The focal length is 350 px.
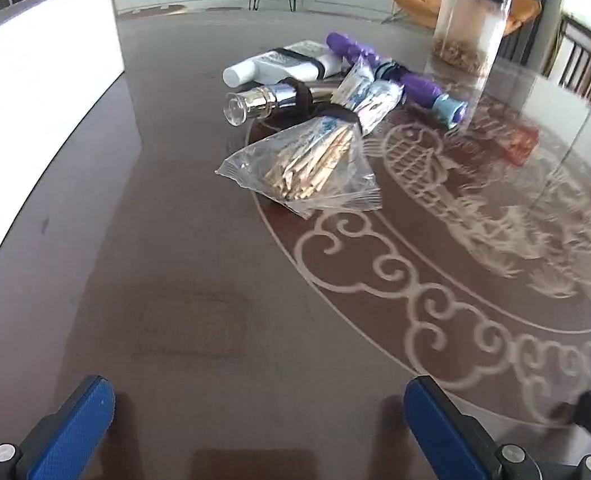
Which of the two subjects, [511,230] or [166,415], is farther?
[511,230]

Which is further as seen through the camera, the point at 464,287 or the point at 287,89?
the point at 287,89

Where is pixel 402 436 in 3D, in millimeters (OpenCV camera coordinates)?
(42, 70, 108)

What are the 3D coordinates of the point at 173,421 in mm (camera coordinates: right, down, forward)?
(-42, 64, 104)

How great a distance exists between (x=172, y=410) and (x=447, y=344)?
0.373 feet

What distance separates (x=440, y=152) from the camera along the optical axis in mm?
221

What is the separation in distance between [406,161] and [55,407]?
0.227 m

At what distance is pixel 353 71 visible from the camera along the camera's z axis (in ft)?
0.710

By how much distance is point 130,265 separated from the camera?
142 mm

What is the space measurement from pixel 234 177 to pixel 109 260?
0.072m

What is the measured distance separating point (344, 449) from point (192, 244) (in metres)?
0.108

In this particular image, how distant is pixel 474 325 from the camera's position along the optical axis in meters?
0.140

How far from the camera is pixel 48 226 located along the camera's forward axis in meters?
0.153

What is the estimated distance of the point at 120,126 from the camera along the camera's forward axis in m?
0.212

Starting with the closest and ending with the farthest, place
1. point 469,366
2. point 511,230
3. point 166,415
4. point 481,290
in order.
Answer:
point 166,415 < point 469,366 < point 481,290 < point 511,230

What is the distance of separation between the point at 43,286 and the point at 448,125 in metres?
0.274

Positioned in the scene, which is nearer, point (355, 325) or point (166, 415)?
point (166, 415)

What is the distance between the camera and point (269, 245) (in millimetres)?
156

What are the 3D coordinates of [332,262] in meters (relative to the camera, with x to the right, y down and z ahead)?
(0.016, 0.010, 0.153)

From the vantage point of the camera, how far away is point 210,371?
0.385 feet

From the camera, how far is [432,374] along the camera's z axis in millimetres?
124

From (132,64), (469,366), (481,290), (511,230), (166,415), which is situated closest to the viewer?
(166,415)

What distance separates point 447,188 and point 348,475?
0.167 m
